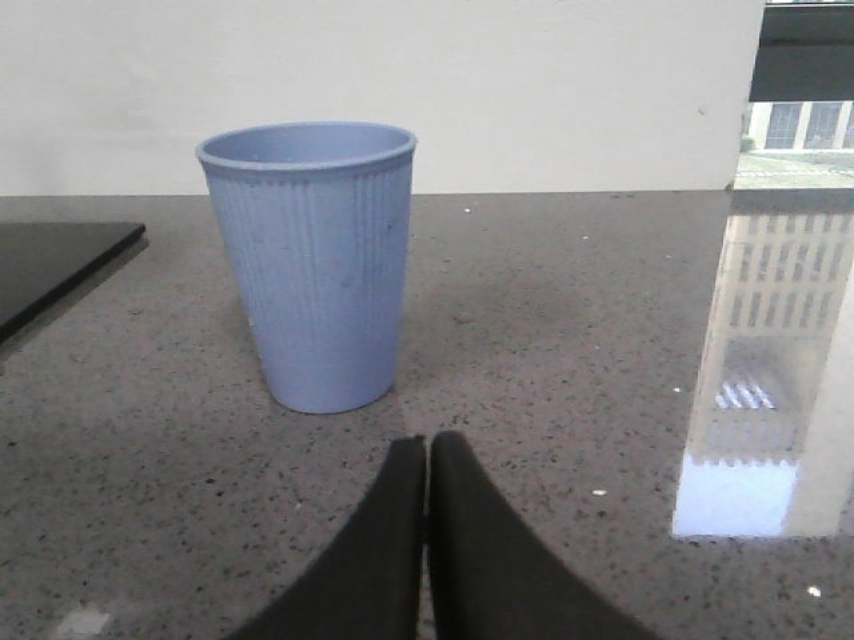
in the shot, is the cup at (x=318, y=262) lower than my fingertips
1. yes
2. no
2
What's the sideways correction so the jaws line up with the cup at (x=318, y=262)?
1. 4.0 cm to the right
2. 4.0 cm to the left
2
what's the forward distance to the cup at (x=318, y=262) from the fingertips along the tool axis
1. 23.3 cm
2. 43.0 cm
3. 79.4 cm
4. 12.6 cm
4
